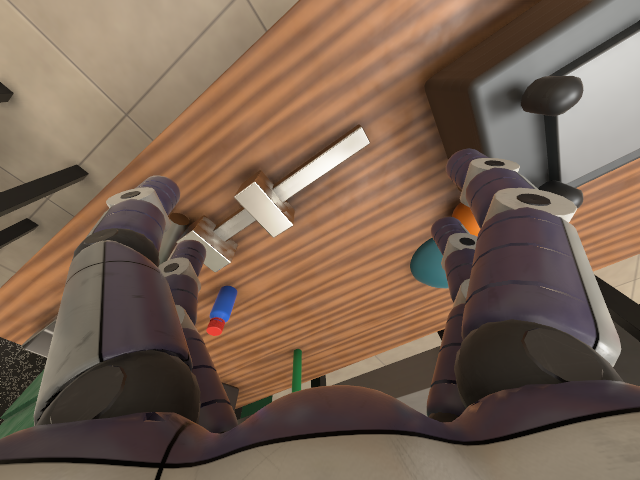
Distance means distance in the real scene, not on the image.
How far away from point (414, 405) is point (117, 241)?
2.326 feet

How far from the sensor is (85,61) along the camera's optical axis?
79.7 centimetres

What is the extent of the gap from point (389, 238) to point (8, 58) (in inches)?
53.69

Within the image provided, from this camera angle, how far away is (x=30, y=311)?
44.6 centimetres

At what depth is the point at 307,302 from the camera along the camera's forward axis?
46.9cm

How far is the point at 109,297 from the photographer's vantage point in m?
0.07

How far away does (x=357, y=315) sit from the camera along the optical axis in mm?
499

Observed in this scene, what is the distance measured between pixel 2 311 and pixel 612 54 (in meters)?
0.90

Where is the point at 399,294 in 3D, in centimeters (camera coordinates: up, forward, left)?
(-10.9, 46.8, -15.9)

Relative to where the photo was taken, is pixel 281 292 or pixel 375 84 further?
pixel 281 292

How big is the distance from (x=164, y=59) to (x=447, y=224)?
1.07 meters

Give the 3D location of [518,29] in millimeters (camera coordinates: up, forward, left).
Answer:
(187, 209, -177)

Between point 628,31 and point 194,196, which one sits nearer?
point 628,31

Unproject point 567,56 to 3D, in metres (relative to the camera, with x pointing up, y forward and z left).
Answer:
(0.140, 0.179, -0.189)

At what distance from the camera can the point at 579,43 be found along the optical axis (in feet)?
0.57

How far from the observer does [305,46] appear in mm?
245

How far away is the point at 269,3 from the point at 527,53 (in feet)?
2.90

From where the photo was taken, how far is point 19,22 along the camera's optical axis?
2.417ft

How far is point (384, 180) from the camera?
1.090ft

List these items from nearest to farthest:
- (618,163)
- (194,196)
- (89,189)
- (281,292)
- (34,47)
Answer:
(618,163), (194,196), (281,292), (34,47), (89,189)

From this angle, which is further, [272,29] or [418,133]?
[418,133]

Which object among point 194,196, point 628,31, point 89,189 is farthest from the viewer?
point 89,189

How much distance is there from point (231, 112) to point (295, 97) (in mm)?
78
